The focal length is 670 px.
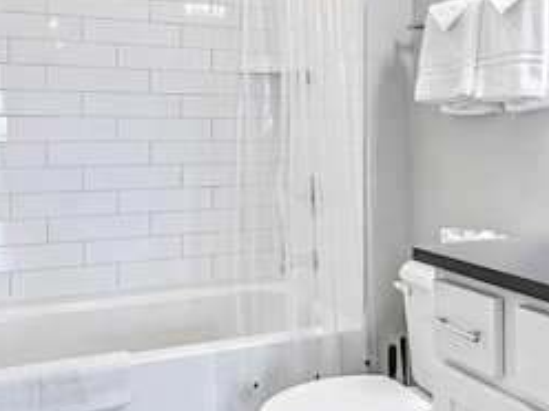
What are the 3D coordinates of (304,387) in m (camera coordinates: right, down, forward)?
(0.09, 0.51, 1.98)

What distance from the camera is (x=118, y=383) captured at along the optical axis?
2.13 meters

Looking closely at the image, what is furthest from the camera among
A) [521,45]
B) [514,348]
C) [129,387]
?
[129,387]

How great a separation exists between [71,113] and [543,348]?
2.18 m

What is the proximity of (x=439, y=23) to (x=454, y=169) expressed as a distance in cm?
51

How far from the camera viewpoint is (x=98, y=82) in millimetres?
2800

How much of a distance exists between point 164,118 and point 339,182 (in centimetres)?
98

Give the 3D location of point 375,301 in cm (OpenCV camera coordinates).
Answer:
(37, 34, 248)

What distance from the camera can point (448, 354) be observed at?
136 cm

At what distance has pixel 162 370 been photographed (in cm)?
220

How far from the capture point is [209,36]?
297cm

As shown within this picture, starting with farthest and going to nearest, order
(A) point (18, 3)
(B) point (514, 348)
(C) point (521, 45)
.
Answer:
(A) point (18, 3)
(C) point (521, 45)
(B) point (514, 348)

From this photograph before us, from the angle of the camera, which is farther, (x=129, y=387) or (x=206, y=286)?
(x=206, y=286)

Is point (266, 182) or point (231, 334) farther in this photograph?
point (231, 334)

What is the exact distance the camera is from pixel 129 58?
9.32 ft

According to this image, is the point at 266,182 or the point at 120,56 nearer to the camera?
the point at 266,182

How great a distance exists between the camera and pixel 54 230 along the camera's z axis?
278cm

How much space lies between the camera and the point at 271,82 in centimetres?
219

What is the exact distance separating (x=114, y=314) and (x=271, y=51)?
1297 mm

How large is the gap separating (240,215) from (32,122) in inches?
41.2

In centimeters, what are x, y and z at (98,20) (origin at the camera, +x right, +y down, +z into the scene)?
(-74, -79, 278)

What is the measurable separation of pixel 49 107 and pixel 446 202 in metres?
1.62

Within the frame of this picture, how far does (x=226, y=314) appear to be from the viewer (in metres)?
2.91
